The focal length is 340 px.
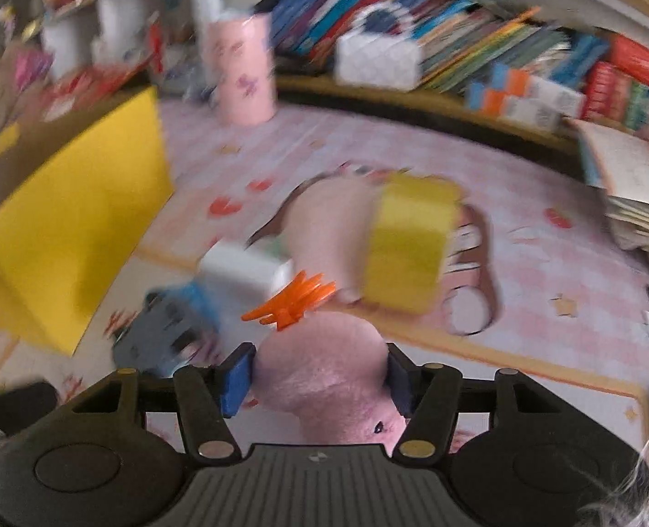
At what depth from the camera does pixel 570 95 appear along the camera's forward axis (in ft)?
1.18

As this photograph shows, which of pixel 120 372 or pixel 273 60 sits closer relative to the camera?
pixel 120 372

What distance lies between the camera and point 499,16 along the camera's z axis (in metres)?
0.38

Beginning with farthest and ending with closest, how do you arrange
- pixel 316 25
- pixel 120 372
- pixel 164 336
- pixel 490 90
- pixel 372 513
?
pixel 316 25 → pixel 490 90 → pixel 164 336 → pixel 120 372 → pixel 372 513

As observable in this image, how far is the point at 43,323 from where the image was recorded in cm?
16.7

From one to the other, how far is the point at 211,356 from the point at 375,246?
123 mm

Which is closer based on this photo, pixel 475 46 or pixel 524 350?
pixel 524 350

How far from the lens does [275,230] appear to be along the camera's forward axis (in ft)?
0.97

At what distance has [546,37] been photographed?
0.36 meters

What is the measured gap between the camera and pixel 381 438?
11.4 cm

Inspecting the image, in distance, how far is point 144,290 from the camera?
0.802 feet

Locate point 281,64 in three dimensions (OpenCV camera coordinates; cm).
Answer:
(-7.4, -35.7, 53.6)

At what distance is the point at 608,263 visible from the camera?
273mm

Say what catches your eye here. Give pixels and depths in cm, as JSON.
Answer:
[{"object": "white block", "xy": [246, 265], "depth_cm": 20.5}, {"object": "pink plush toy", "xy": [328, 368], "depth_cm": 11.5}, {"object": "desk", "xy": [534, 331], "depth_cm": 21.9}, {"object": "grey toy car", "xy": [163, 331], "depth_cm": 16.5}]

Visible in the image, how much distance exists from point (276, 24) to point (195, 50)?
283 millimetres

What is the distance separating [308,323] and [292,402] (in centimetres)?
3.0

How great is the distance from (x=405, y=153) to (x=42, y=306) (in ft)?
1.34

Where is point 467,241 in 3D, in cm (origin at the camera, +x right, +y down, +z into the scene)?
(12.9, -2.0, 29.0)
